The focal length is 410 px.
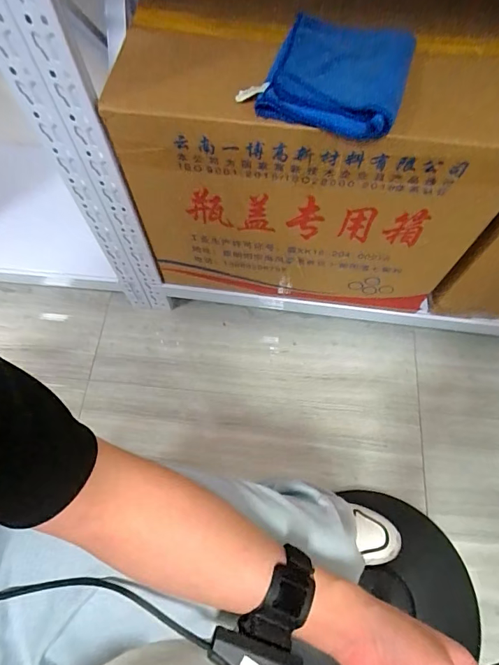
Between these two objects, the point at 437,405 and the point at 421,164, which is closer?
the point at 421,164

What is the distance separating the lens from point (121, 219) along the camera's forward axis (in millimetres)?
758

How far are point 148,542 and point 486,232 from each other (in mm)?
653

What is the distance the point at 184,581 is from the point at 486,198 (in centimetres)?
60.5

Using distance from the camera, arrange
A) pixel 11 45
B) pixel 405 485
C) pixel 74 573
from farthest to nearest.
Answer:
1. pixel 405 485
2. pixel 11 45
3. pixel 74 573

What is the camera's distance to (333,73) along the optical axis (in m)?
0.536

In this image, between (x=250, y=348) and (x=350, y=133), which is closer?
(x=350, y=133)

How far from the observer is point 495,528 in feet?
2.903

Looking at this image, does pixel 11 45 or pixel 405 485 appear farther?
pixel 405 485

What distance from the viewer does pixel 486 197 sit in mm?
579

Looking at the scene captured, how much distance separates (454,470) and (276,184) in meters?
0.753

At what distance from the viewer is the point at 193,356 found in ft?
3.418

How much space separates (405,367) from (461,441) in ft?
0.687

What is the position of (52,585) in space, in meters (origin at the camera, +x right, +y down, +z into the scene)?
(-0.168, 0.216, 0.346)

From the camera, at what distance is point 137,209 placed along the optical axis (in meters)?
0.724

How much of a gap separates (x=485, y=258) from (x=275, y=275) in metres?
0.381

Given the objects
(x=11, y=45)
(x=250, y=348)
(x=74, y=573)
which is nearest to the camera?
(x=74, y=573)

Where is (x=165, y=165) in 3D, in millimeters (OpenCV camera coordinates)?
(-127, -251, 611)

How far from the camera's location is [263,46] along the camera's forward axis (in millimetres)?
621

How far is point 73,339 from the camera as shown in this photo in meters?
1.083

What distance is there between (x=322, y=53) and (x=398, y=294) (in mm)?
478

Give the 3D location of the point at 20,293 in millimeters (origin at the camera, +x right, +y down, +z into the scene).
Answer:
(-639, -108, 1133)

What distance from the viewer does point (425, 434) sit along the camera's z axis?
37.89 inches
